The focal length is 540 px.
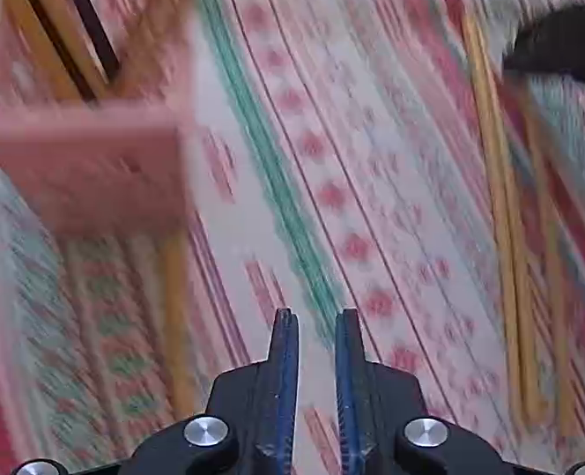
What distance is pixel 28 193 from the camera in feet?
0.600

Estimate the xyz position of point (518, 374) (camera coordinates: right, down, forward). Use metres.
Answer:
(0.108, 0.068, 0.241)

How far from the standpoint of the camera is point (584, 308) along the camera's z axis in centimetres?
25.7

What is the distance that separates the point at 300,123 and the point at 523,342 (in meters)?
0.157

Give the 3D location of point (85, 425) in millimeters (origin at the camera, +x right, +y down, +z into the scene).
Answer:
(-88, 81, 211)

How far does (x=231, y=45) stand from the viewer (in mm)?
285

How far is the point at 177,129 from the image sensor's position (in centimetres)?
15.2

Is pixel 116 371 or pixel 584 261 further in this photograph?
pixel 584 261

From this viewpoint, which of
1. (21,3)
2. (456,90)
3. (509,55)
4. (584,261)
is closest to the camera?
(21,3)

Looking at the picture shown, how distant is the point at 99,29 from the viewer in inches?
6.92

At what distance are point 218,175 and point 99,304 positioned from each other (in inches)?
3.26

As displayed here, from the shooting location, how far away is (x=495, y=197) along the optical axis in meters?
0.271

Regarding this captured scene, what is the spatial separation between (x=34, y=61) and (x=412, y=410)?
0.632ft

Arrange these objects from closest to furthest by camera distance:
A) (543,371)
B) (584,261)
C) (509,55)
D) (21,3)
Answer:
(21,3) → (509,55) → (543,371) → (584,261)

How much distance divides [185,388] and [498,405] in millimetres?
143

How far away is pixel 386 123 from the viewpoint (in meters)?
0.280

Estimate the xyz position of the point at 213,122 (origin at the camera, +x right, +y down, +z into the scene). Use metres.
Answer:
(-0.040, -0.057, 0.268)

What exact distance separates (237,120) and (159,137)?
0.121 metres

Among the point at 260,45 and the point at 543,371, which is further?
the point at 260,45

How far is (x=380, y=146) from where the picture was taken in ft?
0.901

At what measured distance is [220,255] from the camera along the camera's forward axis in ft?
0.804

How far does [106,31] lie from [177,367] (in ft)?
0.462

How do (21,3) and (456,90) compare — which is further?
(456,90)
